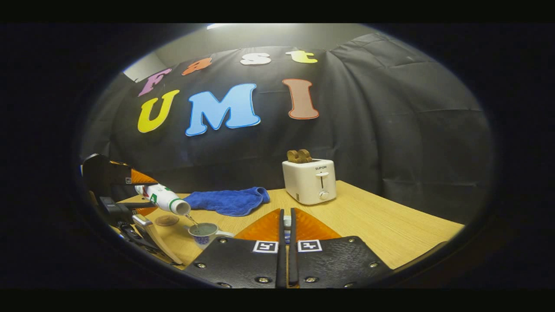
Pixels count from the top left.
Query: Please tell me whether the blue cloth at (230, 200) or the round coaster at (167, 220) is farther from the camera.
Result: The blue cloth
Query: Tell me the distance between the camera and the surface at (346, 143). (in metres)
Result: ~0.590 m
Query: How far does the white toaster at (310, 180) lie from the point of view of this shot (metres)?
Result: ~0.375 m
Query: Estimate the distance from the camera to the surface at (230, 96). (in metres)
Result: ~0.549 m
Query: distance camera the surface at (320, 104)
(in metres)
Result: ~0.584 m
